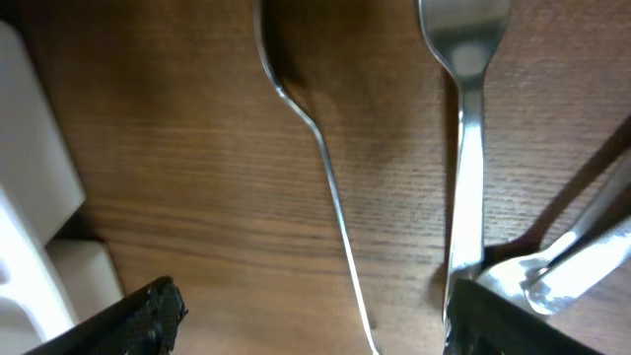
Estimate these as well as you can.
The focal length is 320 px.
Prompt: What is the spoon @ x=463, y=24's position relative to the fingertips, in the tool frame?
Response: Right by 4.7 centimeters, then up by 7.3 centimeters, then forward by 3.8 centimeters

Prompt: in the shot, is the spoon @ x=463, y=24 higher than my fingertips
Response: Yes

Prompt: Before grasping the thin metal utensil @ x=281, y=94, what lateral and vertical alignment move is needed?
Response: Left by 1.2 centimeters, then up by 4.9 centimeters

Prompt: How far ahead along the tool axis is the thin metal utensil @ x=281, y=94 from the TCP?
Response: Roughly 4.9 centimeters

